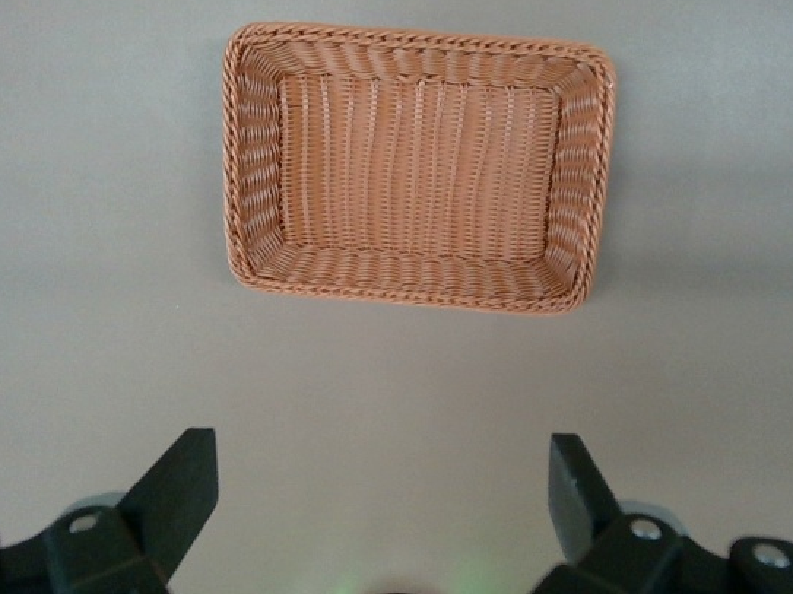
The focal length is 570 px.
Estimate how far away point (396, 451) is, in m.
0.643
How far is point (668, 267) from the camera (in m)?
0.584
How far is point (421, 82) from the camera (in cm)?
54.6
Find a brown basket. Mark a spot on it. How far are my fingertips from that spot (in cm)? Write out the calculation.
Where the fingertips would meet: pixel (383, 463), depth ≈ 16.4 cm
Brown basket: pixel (406, 167), depth ≈ 56.8 cm
Ahead = object depth - fingertip depth = 56.8 - 16.4 = 40.4 cm
Right of the fingertips ≈ -0.2 cm
Down from the fingertips ≈ -14.5 cm
Distance = sqrt(ahead^2 + right^2 + down^2) = sqrt(40.4^2 + (-0.2)^2 + (-14.5)^2) = 42.9 cm
